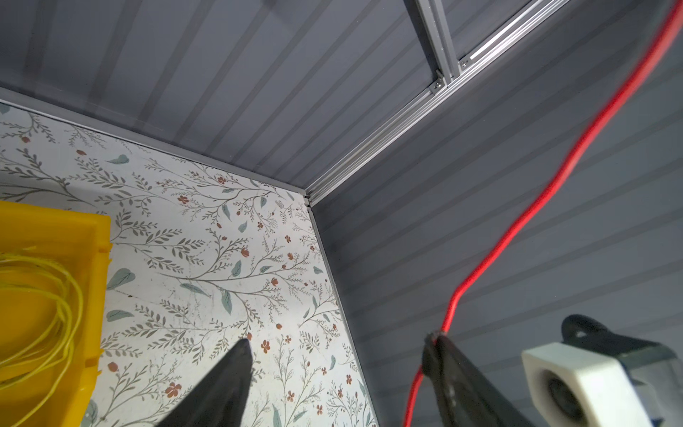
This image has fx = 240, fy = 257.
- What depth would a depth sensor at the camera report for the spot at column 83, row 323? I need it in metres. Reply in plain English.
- The camera depth at the spot at column 83, row 323 is 0.192 metres.
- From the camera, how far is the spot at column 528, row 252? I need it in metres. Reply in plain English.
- The spot at column 528, row 252 sits 0.427 metres from the camera.
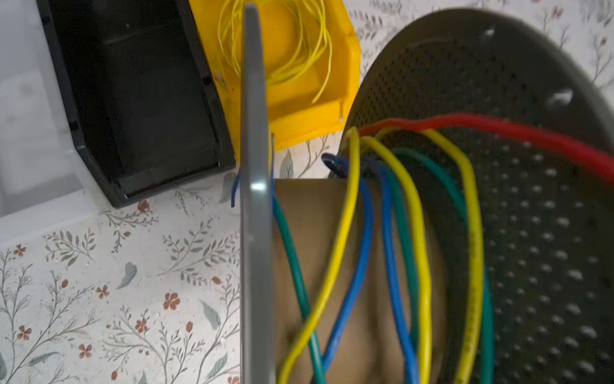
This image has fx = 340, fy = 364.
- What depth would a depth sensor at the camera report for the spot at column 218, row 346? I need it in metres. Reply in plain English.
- The camera depth at the spot at column 218, row 346 is 0.310 metres.
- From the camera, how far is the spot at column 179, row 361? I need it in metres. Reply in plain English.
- The spot at column 179, row 361 sits 0.302 metres from the camera.
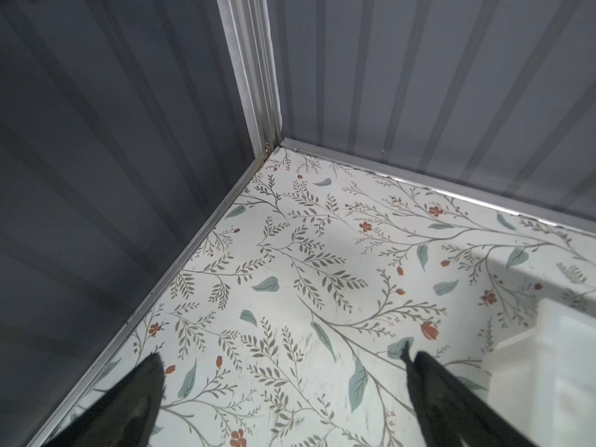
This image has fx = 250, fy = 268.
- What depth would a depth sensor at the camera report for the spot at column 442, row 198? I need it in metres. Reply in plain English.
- The camera depth at the spot at column 442, row 198 is 0.344 metres.
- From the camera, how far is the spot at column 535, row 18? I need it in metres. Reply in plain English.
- The spot at column 535, row 18 sits 0.235 metres from the camera.
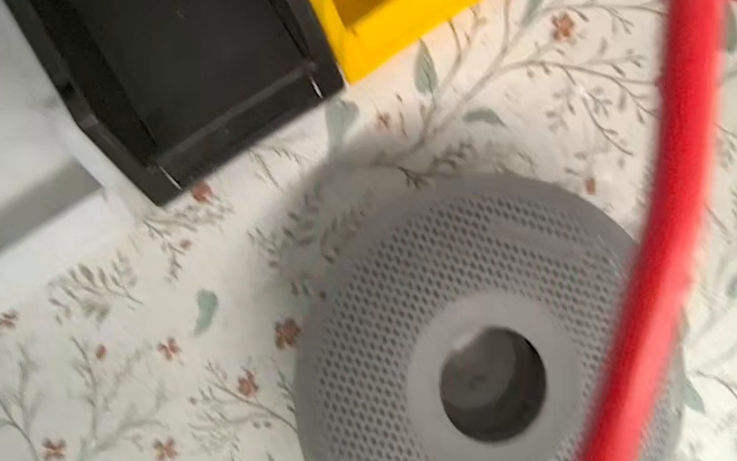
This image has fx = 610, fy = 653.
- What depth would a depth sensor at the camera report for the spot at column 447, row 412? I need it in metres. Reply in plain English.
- The camera depth at the spot at column 447, row 412 is 0.331 metres.
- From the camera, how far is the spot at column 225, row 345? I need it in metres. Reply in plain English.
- The spot at column 225, row 345 sits 0.371 metres from the camera.
